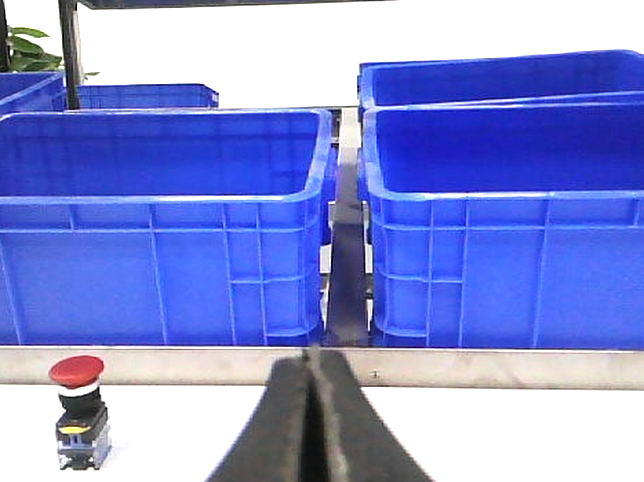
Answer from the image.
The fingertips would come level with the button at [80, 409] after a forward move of 31.3 cm.
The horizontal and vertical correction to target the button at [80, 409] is 16.1 cm to the left and 22.9 cm down.
